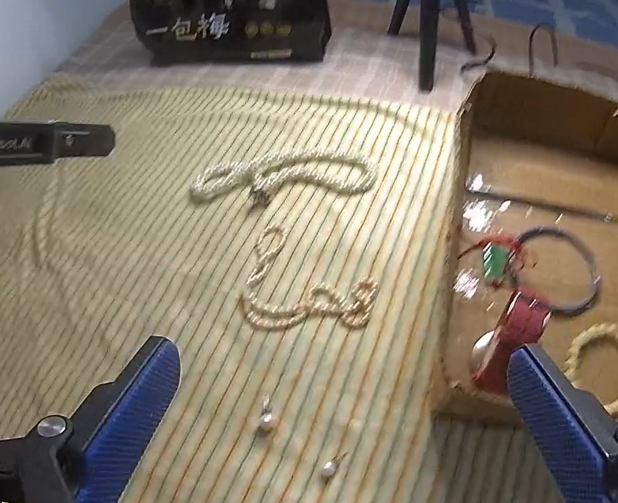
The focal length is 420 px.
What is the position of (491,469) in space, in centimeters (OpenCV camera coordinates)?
(9.8, 12.4, 19.4)

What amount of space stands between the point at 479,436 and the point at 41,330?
0.313 meters

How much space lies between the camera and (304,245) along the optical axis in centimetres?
29.3

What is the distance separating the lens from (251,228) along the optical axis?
306 mm

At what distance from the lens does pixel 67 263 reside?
30.6 cm

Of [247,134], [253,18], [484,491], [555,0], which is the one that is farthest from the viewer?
[555,0]

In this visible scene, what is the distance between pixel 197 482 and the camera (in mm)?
209

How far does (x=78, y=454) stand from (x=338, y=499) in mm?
175

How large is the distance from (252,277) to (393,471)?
0.502 feet

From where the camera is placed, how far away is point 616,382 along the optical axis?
0.655 feet

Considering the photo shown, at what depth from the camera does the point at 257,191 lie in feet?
1.037

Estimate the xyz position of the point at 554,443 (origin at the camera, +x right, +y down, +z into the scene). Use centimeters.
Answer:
(5.4, 4.5, 7.6)

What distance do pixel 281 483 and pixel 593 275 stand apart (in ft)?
0.801

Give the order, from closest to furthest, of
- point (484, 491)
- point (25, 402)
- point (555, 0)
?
point (484, 491), point (25, 402), point (555, 0)

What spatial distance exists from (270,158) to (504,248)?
0.196 metres

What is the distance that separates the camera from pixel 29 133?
0.142 m

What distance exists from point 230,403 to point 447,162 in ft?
0.804

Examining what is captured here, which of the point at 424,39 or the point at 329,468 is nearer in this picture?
the point at 329,468

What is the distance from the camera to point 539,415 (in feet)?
0.280

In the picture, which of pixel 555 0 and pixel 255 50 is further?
pixel 555 0

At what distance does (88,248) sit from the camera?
1.026 ft

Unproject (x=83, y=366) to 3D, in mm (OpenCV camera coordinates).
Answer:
(-159, 83, 257)

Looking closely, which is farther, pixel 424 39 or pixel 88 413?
pixel 424 39
